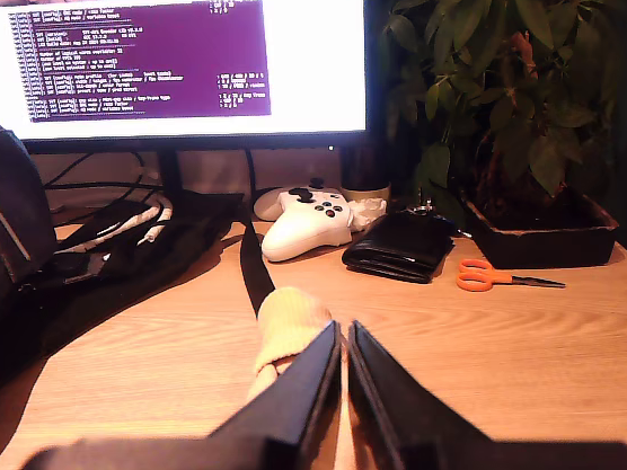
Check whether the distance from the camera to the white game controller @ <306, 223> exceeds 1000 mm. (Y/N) N
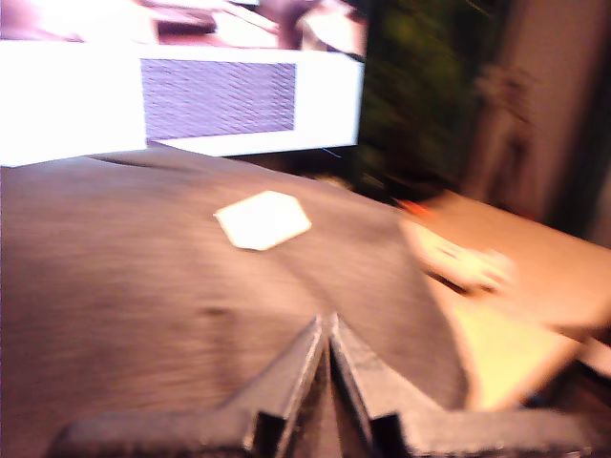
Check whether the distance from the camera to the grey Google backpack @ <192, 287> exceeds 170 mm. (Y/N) Y
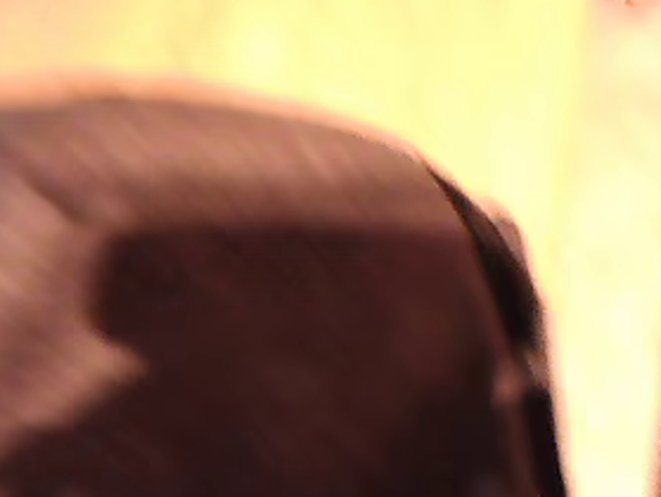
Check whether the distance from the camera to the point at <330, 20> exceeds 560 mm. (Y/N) N
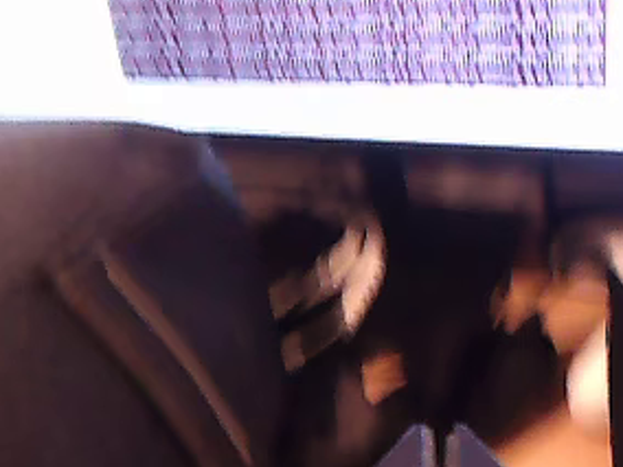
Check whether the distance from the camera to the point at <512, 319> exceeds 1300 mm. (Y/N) N
